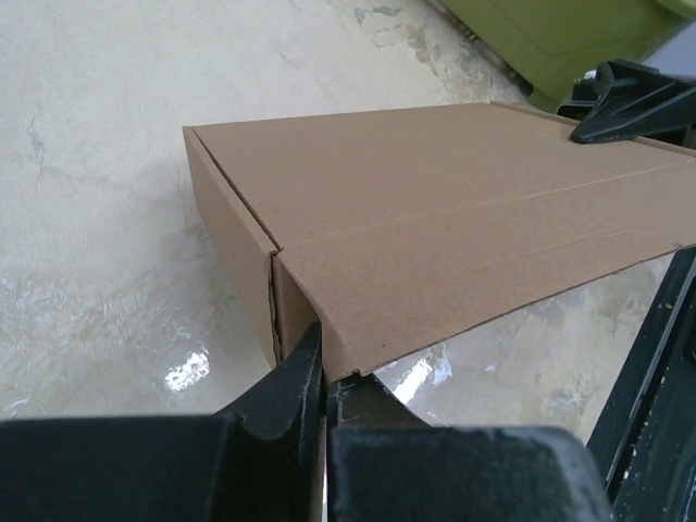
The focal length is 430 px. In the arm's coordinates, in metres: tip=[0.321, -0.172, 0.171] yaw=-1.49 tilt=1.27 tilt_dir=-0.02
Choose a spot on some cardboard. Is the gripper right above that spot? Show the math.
Cardboard: at (409, 225)
Spot straight below the gripper: (331, 334)
Offset right in the image ≈ 0.028 m
Offset up in the image ≈ 0.043 m
Image right, in the arm's axes = (cos(yaw), sin(yaw)) = (cos(-1.49), sin(-1.49)) = (0.081, -0.997)
Image up, in the arm's axes = (-sin(yaw), cos(yaw)) = (0.997, 0.081)
Move = offset right * image right + offset up * image up = 0.028 * (0.081, -0.997) + 0.043 * (0.997, 0.081) = (0.045, -0.024) m
Goal = tip + move = (0.321, -0.172) + (0.045, -0.024) = (0.366, -0.196) m
Distance to move = sqrt(0.045^2 + (-0.024)^2) = 0.051 m
Lined up (within 0.02 m)? 0.051 >= 0.02, so no
